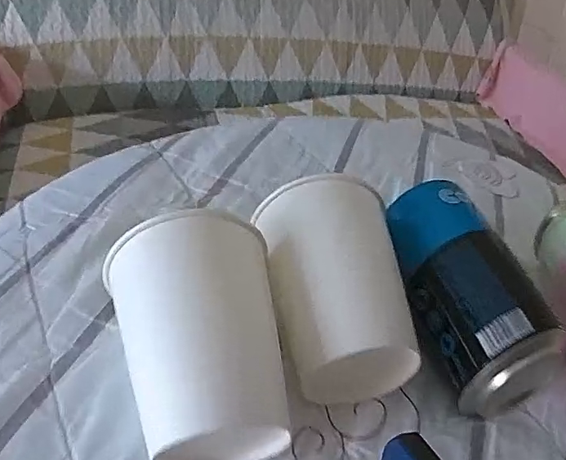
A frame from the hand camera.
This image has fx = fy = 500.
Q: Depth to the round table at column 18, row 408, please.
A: 7.2 in.
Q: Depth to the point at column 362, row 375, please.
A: 7.8 in.
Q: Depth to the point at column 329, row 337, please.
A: 7.5 in.
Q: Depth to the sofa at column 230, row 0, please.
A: 45.3 in.
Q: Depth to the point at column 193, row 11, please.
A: 44.4 in.
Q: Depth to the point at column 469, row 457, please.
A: 8.0 in.
